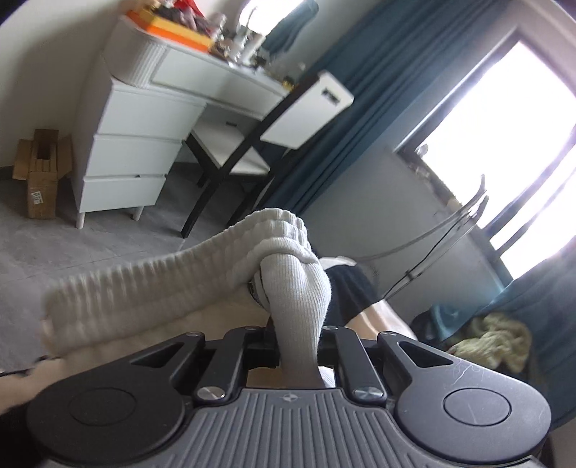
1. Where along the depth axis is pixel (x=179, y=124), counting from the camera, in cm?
That's 83.2 cm.
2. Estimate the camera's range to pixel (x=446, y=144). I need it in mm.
Roughly 1354 mm.
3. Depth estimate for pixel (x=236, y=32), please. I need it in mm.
900 mm, roughly.
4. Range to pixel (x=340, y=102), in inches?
I'd say 39.7 in.
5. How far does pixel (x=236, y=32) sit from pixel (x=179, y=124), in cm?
56.0 cm or so.
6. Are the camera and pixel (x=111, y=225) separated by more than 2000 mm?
no
